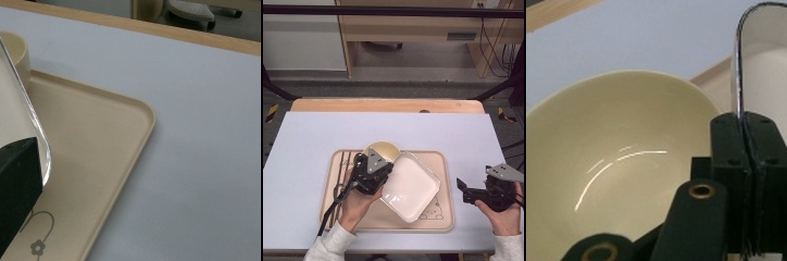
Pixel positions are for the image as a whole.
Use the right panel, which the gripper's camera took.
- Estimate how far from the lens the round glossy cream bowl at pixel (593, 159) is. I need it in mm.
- 236 millimetres
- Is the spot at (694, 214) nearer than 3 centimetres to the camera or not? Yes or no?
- No
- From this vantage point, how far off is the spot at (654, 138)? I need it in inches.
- 9.2 inches
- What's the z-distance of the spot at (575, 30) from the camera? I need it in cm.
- 35.8 centimetres
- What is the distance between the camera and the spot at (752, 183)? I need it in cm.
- 7.6 centimetres
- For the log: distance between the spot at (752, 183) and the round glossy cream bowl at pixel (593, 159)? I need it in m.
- 0.173 metres
